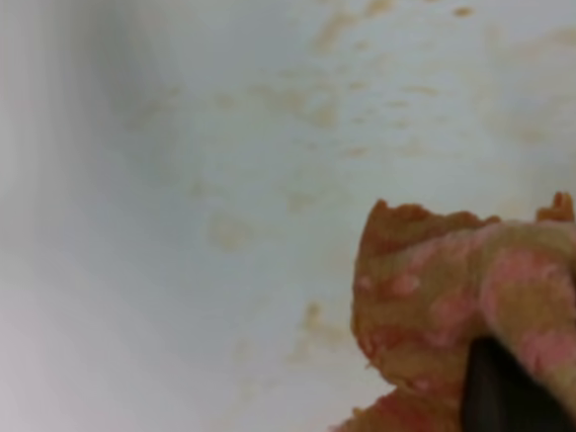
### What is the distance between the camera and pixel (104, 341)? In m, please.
0.231 m

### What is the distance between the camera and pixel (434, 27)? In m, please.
0.236 m

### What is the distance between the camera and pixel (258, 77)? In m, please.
0.241 m

